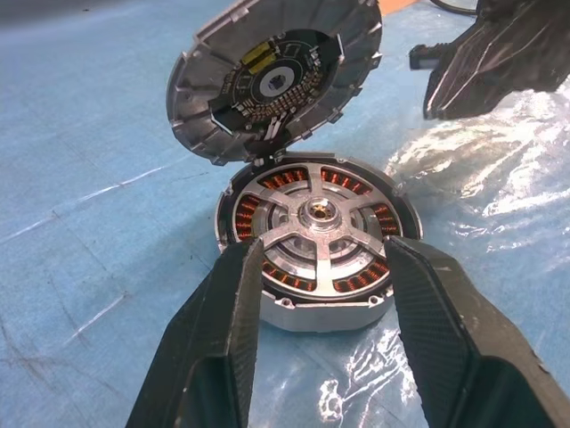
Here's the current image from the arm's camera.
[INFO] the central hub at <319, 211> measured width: 1.9cm
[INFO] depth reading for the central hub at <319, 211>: 17.3cm
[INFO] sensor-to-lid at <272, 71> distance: 13.5cm
